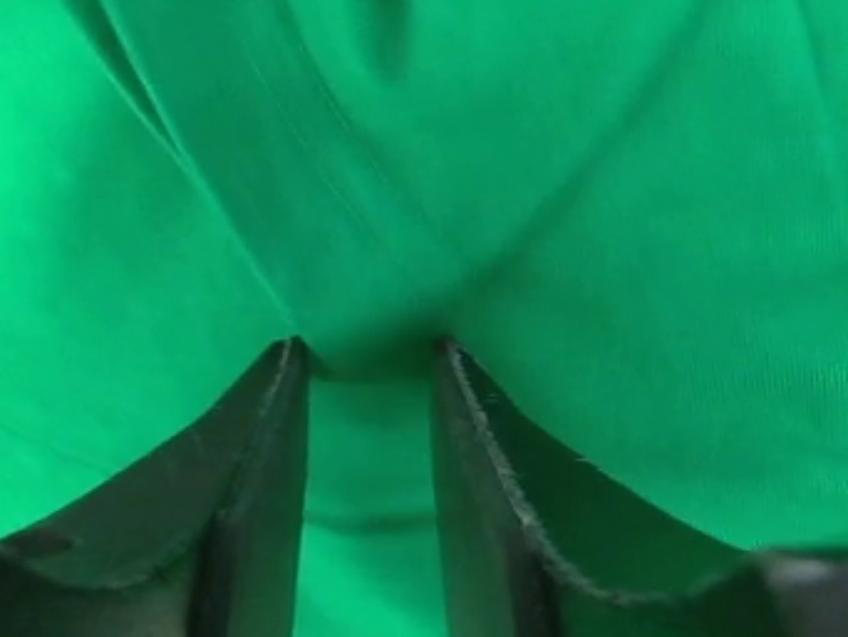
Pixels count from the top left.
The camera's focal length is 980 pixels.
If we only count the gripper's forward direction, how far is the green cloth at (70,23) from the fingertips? The gripper's remaining advance to be level with the green cloth at (70,23) is 3.6 cm.
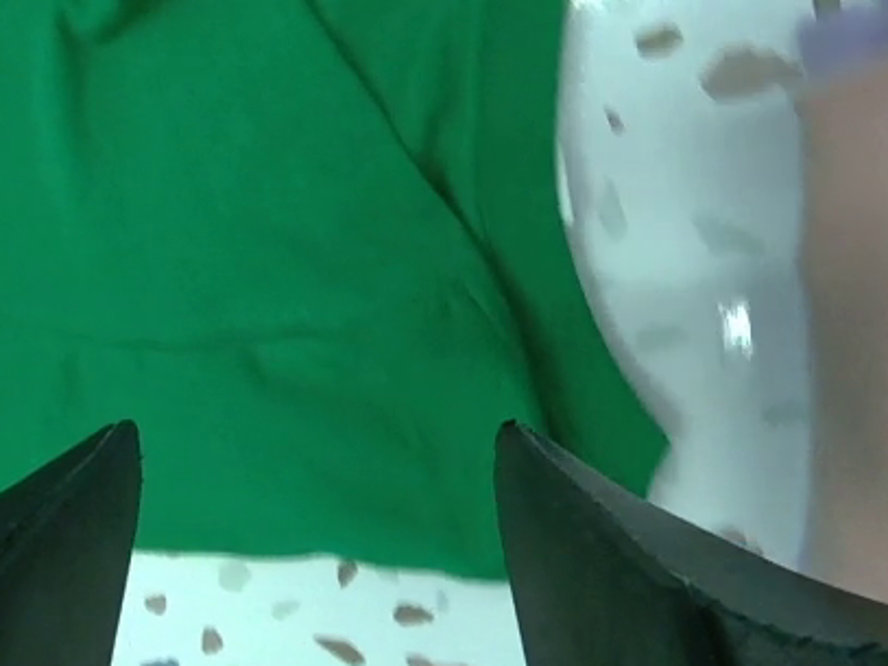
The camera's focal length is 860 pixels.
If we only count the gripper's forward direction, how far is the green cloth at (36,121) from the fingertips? The gripper's remaining advance to be level with the green cloth at (36,121) is 14.2 cm.
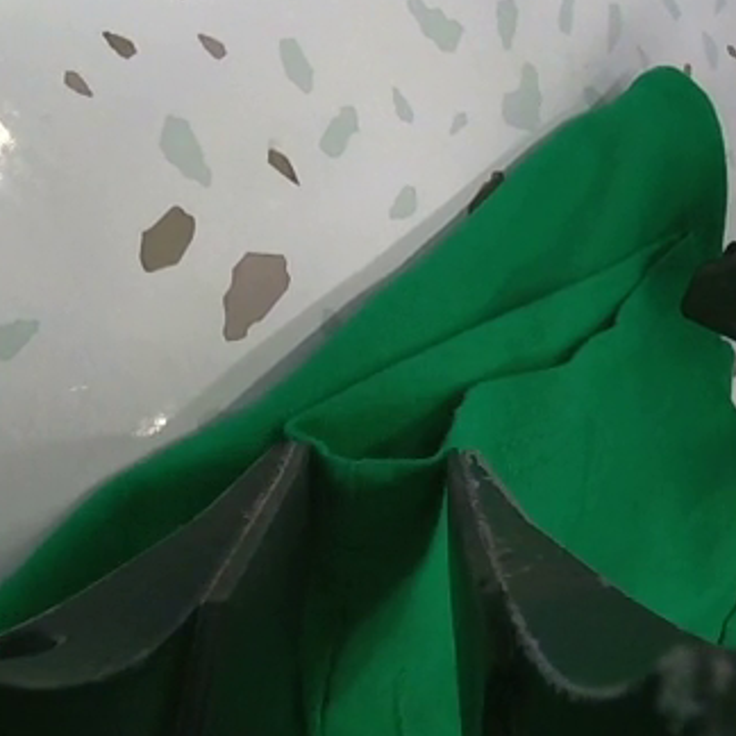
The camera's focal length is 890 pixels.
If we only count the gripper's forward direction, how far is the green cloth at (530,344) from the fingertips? The gripper's remaining advance to be level with the green cloth at (530,344) is 4.9 cm.
